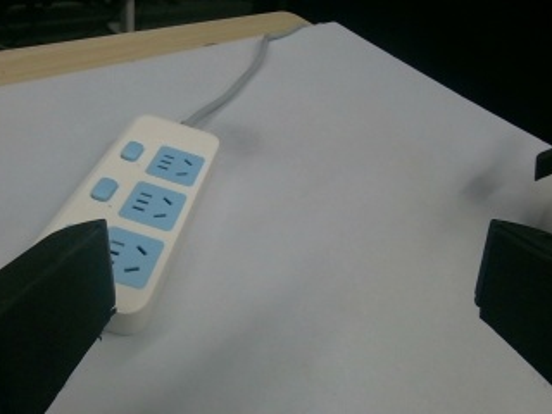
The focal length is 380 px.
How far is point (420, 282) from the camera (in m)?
0.292
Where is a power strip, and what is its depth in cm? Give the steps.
Location: (140, 188)
Endpoints: (71, 196), (177, 240)
Span in pixels = sqrt((177 - 71)^2 + (240 - 196)^2) = 115 px
Real span ≈ 7.0 cm
Distance = focal length * real span / span in pixels = 380 * 7.0 / 115 = 23.1 cm
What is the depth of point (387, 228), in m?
0.324
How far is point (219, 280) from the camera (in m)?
0.252
